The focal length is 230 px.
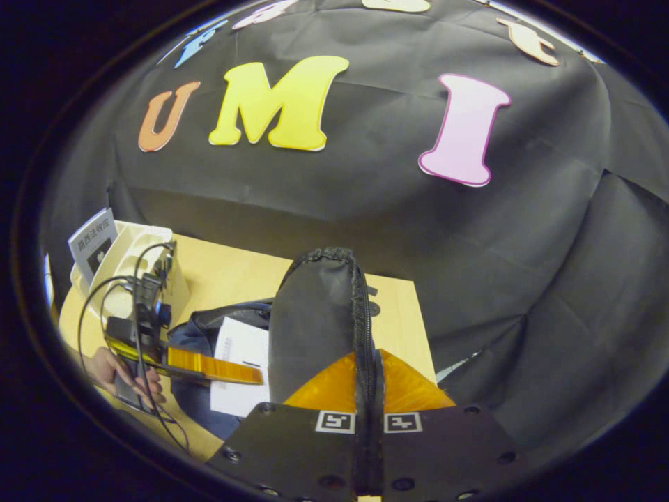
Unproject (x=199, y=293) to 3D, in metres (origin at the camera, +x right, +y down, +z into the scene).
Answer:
(-0.362, 0.113, 0.523)

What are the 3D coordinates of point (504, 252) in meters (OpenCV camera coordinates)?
(0.440, -0.007, 0.483)

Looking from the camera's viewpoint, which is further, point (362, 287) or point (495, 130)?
point (495, 130)

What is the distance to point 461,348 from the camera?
699 mm

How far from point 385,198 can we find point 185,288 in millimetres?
545

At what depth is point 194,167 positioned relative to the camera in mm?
566

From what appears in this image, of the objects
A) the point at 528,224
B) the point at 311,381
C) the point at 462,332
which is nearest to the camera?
the point at 311,381

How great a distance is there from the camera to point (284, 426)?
0.186 ft

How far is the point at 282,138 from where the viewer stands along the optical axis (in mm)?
484

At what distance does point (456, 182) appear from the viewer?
17.28 inches

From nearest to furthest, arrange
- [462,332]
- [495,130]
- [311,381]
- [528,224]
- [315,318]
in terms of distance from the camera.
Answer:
[311,381] → [315,318] → [495,130] → [528,224] → [462,332]

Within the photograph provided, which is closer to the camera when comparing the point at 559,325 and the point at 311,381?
the point at 311,381

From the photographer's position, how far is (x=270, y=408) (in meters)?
0.07

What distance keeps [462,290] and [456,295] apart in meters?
0.03

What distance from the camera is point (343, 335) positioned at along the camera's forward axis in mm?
138

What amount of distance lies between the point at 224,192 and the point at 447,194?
22.91 inches

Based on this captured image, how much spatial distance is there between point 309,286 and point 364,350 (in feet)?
0.22

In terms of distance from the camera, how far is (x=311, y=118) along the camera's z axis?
0.44 m

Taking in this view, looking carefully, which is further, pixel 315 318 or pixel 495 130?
pixel 495 130

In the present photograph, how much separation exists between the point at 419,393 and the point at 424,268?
1.825 ft

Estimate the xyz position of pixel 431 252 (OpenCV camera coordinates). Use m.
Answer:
(0.249, -0.001, 0.558)

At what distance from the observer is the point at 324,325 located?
146 millimetres

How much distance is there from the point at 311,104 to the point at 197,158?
38.4 cm
